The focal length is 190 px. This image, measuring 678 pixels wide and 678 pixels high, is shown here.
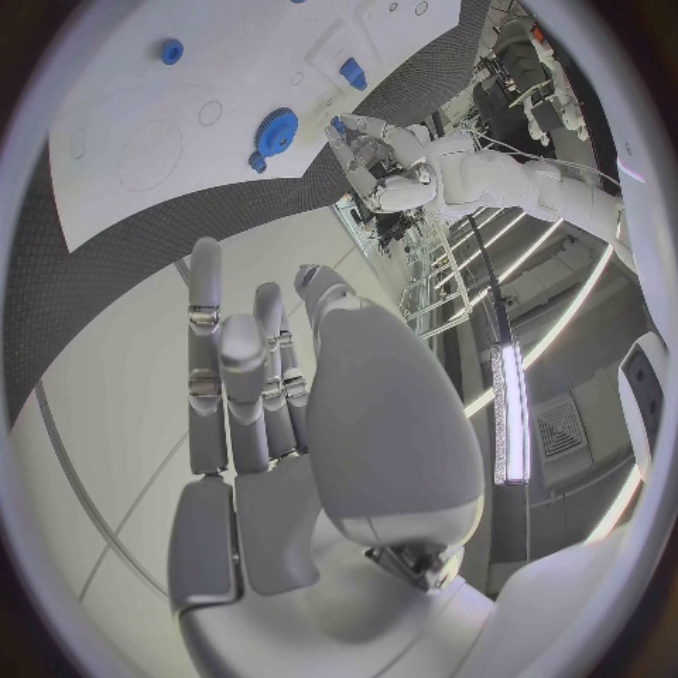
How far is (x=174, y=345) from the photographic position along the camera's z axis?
2.580ft

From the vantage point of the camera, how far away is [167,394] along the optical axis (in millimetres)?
754

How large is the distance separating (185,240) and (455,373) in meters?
2.541

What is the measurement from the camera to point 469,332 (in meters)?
2.187

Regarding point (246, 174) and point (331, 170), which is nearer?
point (246, 174)

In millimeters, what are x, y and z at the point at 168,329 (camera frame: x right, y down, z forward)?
(-833, -32, 749)

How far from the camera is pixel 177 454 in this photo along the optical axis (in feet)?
2.431

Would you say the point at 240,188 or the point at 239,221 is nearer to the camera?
the point at 240,188

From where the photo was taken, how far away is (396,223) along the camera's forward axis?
5.331 feet

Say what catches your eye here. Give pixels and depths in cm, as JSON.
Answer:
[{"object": "gear", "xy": [276, 130], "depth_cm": 17.7}]

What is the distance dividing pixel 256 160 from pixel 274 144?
0.032 m

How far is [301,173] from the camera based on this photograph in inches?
13.28

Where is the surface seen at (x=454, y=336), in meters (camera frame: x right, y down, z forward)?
(1.683, -0.010, 2.332)

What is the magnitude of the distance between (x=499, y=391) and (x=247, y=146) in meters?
0.760

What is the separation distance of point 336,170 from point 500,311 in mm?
661

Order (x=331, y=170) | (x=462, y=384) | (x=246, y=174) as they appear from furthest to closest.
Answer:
(x=462, y=384) → (x=331, y=170) → (x=246, y=174)

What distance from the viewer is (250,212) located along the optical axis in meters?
0.334

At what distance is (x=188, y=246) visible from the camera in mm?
254
